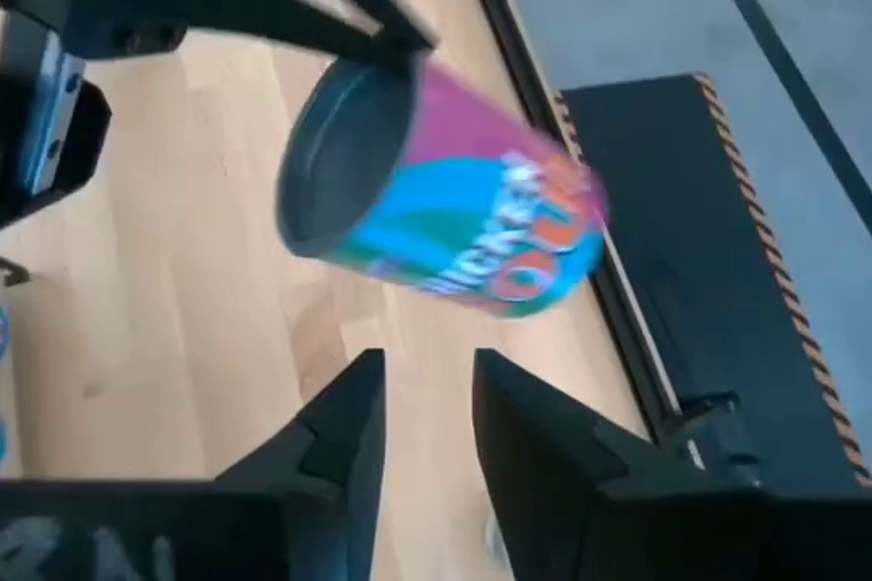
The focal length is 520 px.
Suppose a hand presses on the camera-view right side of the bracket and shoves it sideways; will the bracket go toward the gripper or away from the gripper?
away from the gripper
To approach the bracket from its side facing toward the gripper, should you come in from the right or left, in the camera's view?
right
